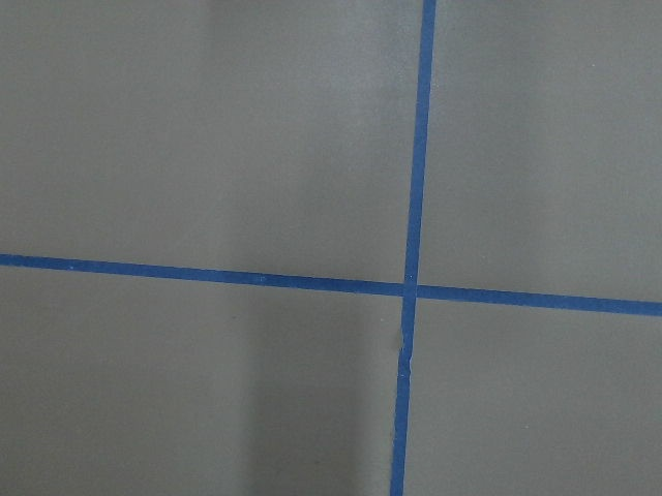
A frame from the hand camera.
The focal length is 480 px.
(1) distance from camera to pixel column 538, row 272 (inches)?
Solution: 14.3 inches
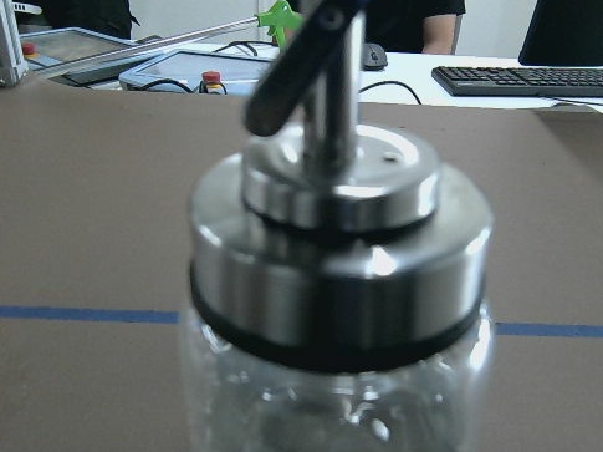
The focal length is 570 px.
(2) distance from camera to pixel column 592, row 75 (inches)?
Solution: 44.9 inches
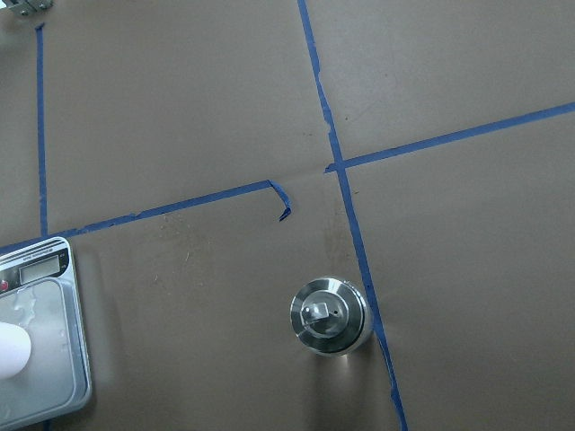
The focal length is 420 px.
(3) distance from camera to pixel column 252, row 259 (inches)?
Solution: 19.0 inches
